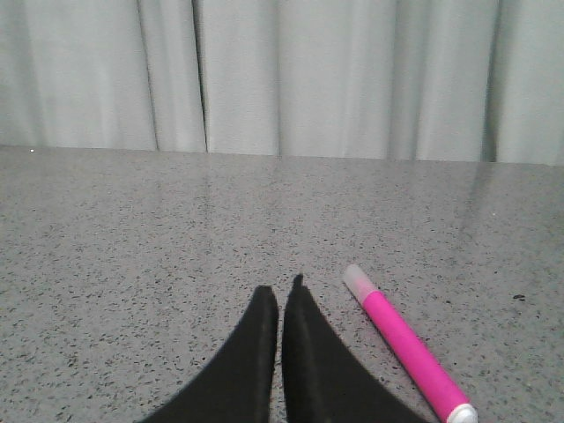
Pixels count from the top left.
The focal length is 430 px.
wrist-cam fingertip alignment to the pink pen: right 70 mm; down 91 mm
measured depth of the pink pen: 240 mm
